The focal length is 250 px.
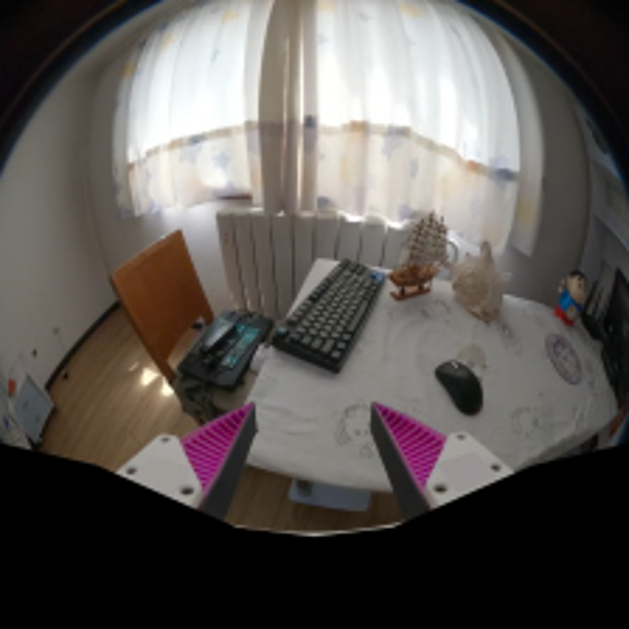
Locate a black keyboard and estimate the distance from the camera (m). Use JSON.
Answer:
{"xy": [329, 313], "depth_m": 0.499}

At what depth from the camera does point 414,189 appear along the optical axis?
0.74 meters

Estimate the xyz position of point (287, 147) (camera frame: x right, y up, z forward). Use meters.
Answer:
(-0.087, 0.537, 0.659)

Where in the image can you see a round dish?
[565,360]

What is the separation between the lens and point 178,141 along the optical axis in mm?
689

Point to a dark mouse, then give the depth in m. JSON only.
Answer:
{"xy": [459, 386], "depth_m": 0.369}

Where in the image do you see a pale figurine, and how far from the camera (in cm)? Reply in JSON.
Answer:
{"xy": [478, 282], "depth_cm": 55.2}

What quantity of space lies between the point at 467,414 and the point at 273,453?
0.33m

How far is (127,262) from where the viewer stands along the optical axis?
53.9 cm

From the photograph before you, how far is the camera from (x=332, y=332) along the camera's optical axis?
45.7 centimetres

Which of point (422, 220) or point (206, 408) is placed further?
point (206, 408)

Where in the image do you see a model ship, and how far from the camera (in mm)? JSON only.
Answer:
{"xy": [422, 259], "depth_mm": 555}

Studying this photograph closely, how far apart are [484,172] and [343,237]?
59.3cm

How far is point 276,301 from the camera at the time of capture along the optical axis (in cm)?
114.2

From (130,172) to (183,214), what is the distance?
404 millimetres

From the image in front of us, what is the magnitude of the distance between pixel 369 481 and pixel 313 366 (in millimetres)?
224

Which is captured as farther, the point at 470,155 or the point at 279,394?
the point at 470,155

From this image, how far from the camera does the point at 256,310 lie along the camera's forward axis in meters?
1.21

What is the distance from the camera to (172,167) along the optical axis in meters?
0.76

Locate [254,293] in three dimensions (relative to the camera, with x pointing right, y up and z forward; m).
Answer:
(-0.288, 0.096, 1.143)

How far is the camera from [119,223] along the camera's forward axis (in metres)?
1.13

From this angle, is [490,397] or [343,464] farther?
[490,397]

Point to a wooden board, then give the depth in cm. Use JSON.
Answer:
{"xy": [161, 293], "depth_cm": 68.8}
